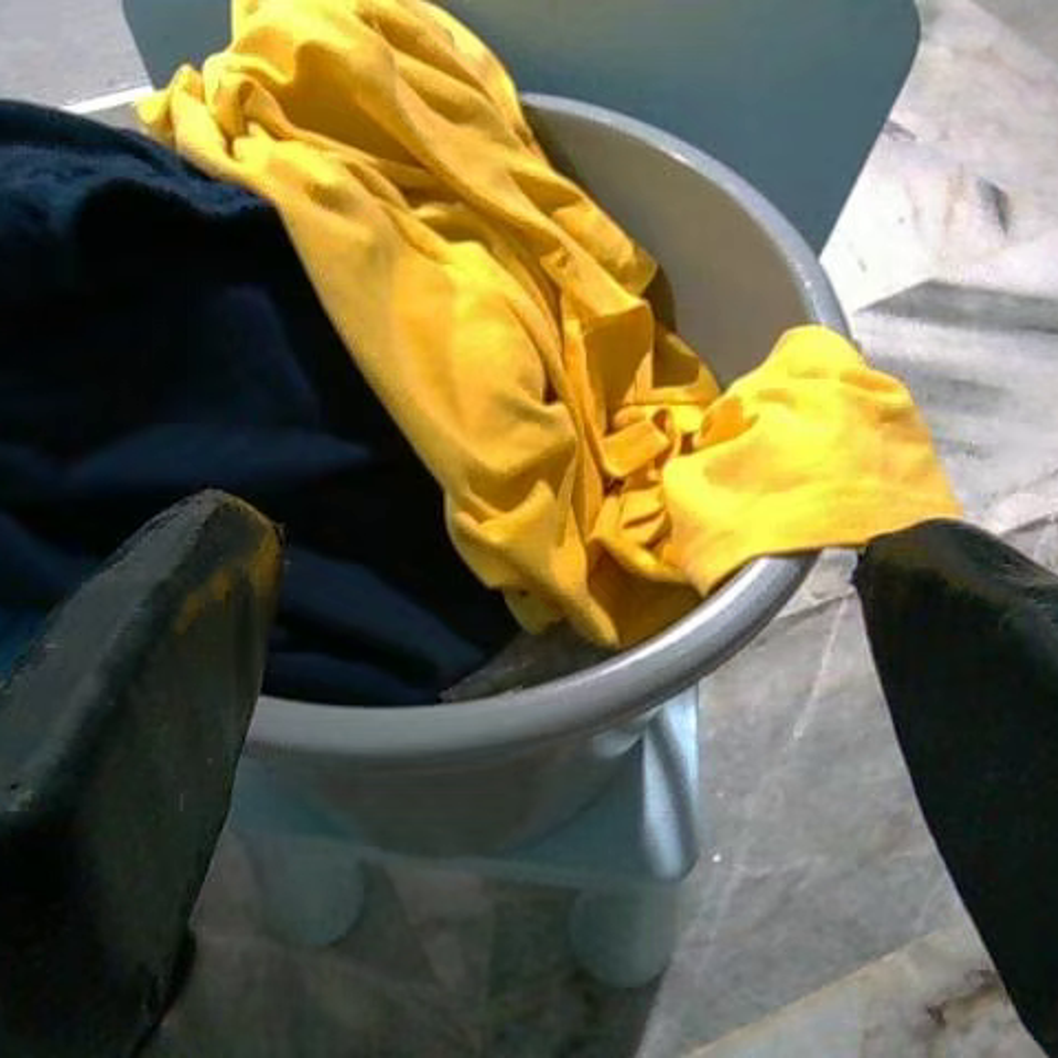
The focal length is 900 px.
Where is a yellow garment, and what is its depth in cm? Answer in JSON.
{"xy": [609, 486], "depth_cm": 37.4}
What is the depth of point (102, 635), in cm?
6.9
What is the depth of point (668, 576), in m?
0.32
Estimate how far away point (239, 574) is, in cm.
8.9
